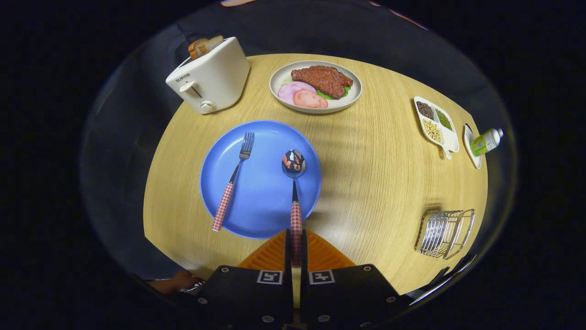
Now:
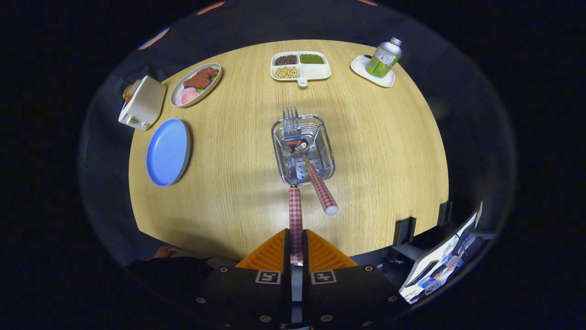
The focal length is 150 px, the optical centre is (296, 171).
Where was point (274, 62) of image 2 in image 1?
[417, 109]
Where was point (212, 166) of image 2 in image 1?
[341, 226]
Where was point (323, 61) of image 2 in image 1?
[451, 127]
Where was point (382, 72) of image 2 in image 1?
[479, 154]
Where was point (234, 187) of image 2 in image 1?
[362, 256]
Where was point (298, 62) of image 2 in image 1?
[437, 120]
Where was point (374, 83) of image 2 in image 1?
[471, 163]
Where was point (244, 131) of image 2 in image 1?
[395, 191]
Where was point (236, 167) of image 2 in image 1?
[374, 235]
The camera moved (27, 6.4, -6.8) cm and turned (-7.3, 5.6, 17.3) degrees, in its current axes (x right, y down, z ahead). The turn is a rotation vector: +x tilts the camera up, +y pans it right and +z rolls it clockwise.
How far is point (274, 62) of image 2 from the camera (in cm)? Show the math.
In image 1: (417, 109)
Lens distortion: too large to triangulate
Depth by eye ≈ 31.5 cm
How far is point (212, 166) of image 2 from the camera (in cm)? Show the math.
In image 1: (341, 226)
Lens distortion: too large to triangulate
Depth by eye ≈ 31.1 cm
